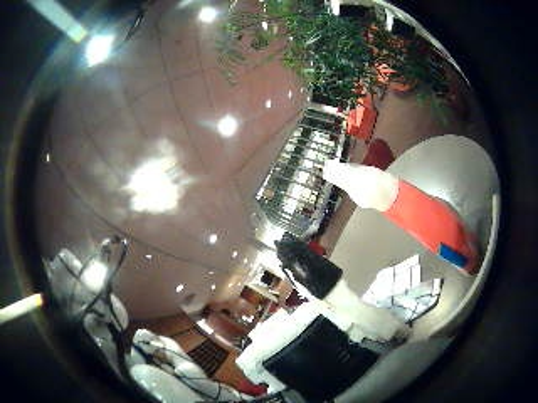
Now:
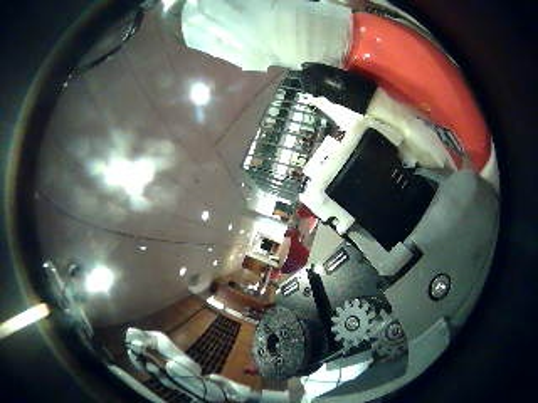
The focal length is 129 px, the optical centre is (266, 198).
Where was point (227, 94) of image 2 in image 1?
[251, 128]
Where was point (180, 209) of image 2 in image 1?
[191, 227]
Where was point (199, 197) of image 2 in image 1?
[210, 220]
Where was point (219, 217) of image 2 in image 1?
[225, 243]
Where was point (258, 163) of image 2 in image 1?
[269, 195]
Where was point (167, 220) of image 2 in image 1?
[176, 236]
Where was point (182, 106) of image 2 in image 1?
[210, 133]
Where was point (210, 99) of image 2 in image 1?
[236, 131]
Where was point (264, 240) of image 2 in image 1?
[266, 273]
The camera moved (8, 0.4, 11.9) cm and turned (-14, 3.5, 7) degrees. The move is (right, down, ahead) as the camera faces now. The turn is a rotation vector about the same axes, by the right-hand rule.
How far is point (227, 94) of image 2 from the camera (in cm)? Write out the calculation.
Match in image 1: (251, 128)
Lens distortion: too large to triangulate
Estimated depth ≈ 255.4 cm
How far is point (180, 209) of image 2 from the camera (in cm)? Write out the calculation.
Match in image 1: (191, 227)
Lens distortion: too large to triangulate
Estimated depth ≈ 251.0 cm
